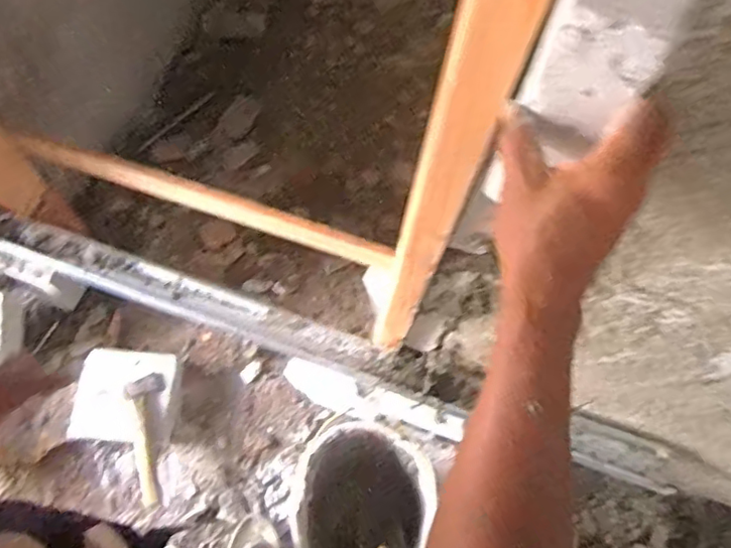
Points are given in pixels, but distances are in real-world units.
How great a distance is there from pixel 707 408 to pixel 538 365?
0.681 metres

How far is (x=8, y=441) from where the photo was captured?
1.294 meters

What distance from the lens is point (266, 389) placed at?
4.636 ft

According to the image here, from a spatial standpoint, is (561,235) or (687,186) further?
(687,186)

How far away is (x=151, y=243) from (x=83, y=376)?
381 mm

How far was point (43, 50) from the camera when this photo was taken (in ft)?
3.837

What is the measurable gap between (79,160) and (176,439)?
649 mm

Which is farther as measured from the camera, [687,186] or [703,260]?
[703,260]

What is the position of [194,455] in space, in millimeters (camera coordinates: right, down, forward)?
(-386, 410, 1354)

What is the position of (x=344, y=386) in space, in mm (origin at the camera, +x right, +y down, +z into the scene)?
(-51, 263, 1428)

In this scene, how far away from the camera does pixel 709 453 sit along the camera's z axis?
3.580ft

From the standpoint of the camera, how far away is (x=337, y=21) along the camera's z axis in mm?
1752

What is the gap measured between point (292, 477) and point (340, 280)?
0.479 metres

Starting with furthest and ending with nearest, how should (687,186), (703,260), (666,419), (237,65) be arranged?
1. (237,65)
2. (666,419)
3. (703,260)
4. (687,186)

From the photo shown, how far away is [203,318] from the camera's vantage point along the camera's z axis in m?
1.161

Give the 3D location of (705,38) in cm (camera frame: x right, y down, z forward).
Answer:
(21.4, -14.9, 39.9)

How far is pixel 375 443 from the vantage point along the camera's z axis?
1110mm

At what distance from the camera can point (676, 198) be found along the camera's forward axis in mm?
537

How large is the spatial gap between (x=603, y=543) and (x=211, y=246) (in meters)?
1.138

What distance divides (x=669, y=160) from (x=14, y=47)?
3.713ft

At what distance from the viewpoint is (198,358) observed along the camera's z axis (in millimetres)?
1433

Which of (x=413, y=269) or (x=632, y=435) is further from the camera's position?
(x=632, y=435)

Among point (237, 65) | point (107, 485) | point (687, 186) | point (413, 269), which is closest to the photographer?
point (687, 186)
